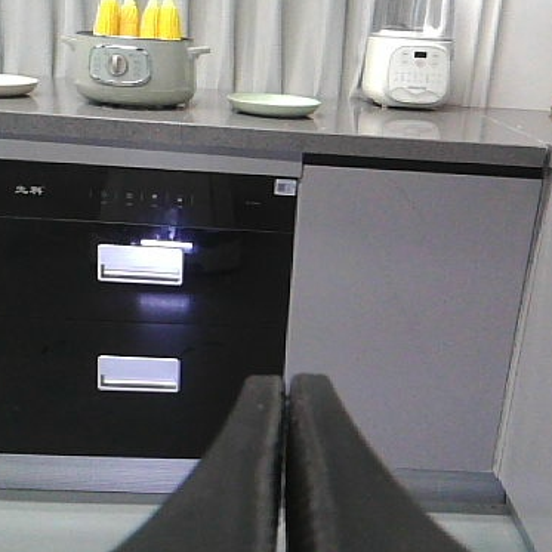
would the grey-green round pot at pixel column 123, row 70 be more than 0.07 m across yes
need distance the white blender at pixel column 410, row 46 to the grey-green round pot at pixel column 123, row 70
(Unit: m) 0.7
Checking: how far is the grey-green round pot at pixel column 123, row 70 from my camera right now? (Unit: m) 1.4
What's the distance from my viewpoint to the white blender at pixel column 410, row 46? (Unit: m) 1.7
